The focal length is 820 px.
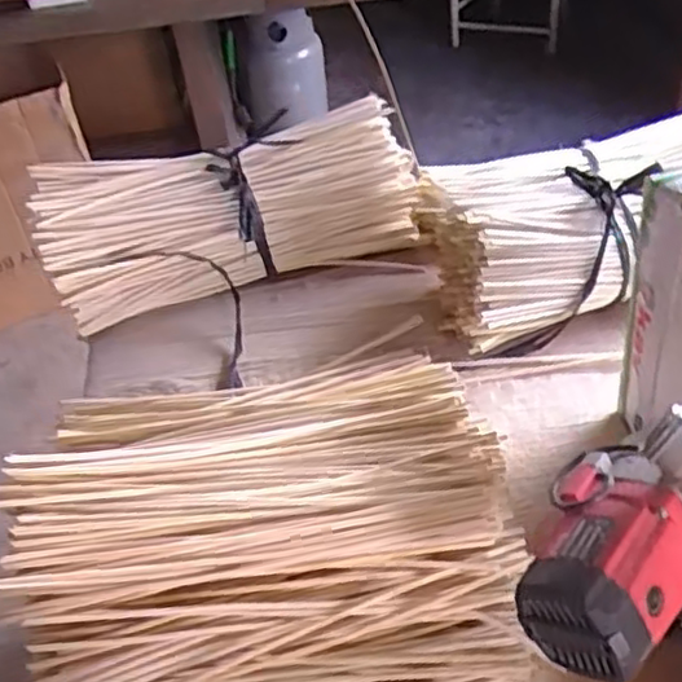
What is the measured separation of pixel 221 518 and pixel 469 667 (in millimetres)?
274

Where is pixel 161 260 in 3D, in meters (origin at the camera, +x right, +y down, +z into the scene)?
(-0.247, -0.110, 1.149)

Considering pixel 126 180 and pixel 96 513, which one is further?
pixel 126 180

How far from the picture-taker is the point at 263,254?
1.18 m

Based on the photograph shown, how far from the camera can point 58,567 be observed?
2.533 ft

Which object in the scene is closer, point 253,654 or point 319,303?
point 253,654

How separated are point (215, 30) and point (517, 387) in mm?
1770

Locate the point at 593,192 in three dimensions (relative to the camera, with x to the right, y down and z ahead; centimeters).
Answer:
(33.5, -19.7, 109.3)

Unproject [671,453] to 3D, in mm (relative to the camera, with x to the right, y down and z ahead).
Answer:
(230, 78, 563)

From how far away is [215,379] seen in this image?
1116 millimetres

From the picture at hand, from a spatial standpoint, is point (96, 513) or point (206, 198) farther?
point (206, 198)

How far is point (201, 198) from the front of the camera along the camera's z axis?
1.16 metres

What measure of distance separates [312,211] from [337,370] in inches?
9.70

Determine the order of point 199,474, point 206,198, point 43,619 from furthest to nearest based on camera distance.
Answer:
point 206,198, point 199,474, point 43,619

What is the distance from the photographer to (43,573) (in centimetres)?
76.8

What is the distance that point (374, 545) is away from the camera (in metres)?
0.78

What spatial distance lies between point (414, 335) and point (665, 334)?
0.35 metres

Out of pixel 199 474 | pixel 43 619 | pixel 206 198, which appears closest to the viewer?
pixel 43 619

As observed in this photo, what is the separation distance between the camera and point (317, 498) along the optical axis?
794 millimetres

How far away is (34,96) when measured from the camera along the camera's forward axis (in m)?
2.08

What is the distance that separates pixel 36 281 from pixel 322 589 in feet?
5.44

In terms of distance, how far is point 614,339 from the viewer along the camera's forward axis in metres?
1.09

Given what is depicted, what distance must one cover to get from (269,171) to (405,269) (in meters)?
0.25
